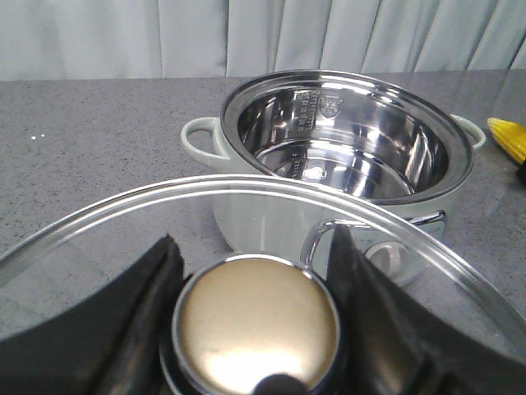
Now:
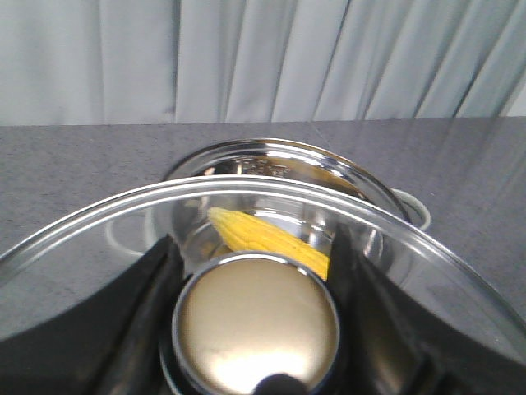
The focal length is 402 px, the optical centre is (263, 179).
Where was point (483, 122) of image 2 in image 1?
out of view
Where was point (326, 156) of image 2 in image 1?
[378, 85]
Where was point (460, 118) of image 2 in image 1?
[515, 69]
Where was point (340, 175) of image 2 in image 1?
[390, 101]
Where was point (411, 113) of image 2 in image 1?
[462, 65]
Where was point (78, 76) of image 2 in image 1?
[139, 30]
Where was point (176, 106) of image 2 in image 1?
[227, 59]
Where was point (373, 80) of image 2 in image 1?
[423, 29]
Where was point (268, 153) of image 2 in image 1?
[322, 84]
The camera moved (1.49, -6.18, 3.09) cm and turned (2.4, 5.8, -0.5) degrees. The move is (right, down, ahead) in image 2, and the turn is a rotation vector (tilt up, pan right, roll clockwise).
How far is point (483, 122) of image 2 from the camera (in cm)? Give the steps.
Match in image 1: out of view, so can't triangulate
Depth ~ 96.8 cm
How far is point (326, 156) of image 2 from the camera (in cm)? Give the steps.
Match in image 1: (378, 85)
Lens distortion: small
With the camera's turn undone = (378, 85) rotated by (-2.4, -5.8, 0.5) degrees = (335, 105)
Disparity in y = 105 - 156 = -51 px
Pixels from centre = 105 - 179 = -74 px
Depth = (focal length * move down - pixels from centre * move ahead) / disparity = (402 * (-6.18) - (-74) * 3.09) / (-51) = (-2484.36 - (-228.66)) / (-51) = -2255.7 / (-51) = 44.2 cm
